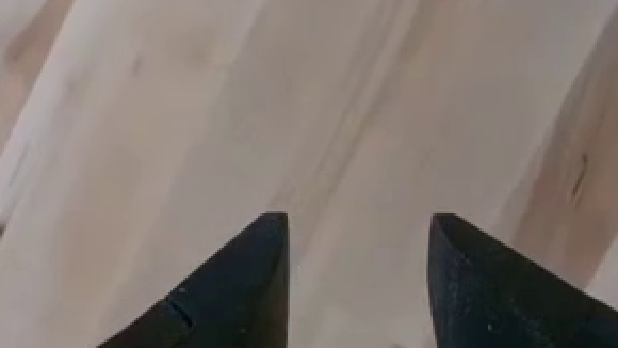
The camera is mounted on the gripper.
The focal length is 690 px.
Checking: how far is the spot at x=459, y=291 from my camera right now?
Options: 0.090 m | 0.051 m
0.090 m
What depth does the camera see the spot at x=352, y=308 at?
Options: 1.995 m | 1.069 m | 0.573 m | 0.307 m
0.307 m
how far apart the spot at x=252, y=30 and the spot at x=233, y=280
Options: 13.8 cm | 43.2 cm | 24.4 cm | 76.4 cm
24.4 cm
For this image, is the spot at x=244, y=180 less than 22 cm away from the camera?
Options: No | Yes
No
